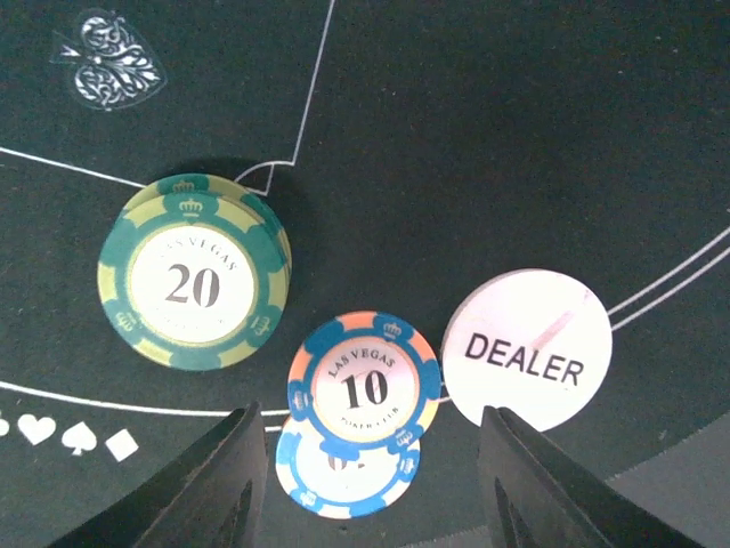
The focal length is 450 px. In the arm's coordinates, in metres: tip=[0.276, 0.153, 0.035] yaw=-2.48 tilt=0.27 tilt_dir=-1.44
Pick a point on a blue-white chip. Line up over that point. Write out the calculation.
Blue-white chip: pixel (343, 481)
Spot straight below the gripper: (362, 388)
Offset right in the picture ~ -0.006 m
Offset up in the picture ~ -0.029 m
Picture right, in the arm's axes = (cos(yaw), sin(yaw)) = (cos(-2.48), sin(-2.48)) = (-0.789, -0.614)
Picture up, in the arm's axes = (-sin(yaw), cos(yaw)) = (0.614, -0.789)
Move = offset right * picture right + offset up * picture up = -0.006 * (-0.789, -0.614) + (-0.029) * (0.614, -0.789) = (-0.013, 0.027) m
New position = tip + move = (0.276, 0.153) + (-0.013, 0.027) = (0.263, 0.180) m
Length of the move = sqrt((-0.013)**2 + 0.027**2) = 0.030 m
Lined up before moving (within 0.02 m)? 0.030 >= 0.02, so no
